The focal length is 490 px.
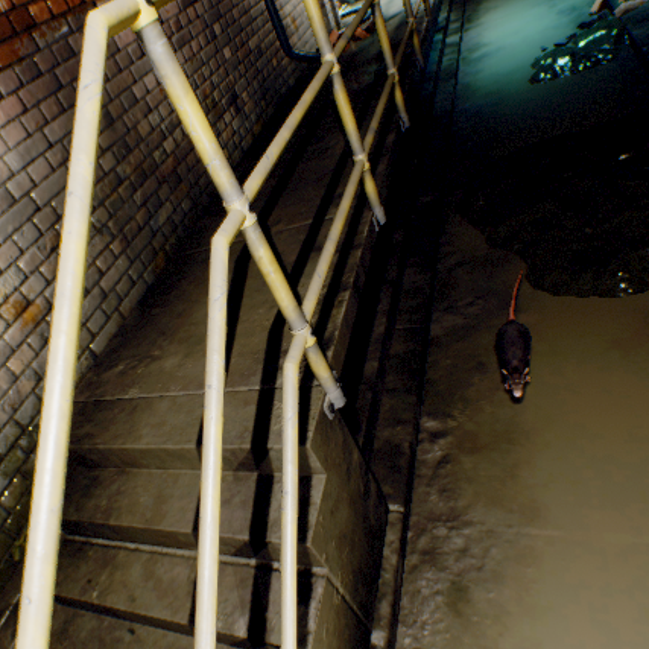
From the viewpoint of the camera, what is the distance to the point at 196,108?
45.5 inches

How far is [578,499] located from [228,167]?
6.46ft

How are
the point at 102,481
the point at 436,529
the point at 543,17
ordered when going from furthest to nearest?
the point at 543,17
the point at 436,529
the point at 102,481

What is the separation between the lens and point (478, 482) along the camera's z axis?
93.0 inches

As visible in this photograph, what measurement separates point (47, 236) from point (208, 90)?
2.15 metres

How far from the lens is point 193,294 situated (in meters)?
2.66

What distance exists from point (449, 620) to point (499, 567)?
301mm

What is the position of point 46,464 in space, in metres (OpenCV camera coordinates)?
(-0.42, 0.21, 0.68)

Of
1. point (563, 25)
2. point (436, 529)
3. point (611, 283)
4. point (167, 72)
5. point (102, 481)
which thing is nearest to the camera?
point (167, 72)

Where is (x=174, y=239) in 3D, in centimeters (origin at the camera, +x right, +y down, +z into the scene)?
(-104, -57, 324)

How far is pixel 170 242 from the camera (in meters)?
3.20

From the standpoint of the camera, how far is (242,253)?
283 centimetres

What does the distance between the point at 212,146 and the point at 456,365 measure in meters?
2.16

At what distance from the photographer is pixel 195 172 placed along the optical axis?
3.57m

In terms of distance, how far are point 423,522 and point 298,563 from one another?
882 millimetres

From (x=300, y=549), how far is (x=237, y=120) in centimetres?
374

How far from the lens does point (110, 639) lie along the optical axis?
1.79 m

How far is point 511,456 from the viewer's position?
95.0 inches

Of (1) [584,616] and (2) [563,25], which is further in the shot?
(2) [563,25]

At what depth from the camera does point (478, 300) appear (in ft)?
11.0

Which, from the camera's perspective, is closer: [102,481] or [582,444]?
[102,481]

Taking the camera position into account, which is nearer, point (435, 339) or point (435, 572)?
point (435, 572)

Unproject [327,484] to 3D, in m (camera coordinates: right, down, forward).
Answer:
(0.00, 0.56, 1.66)
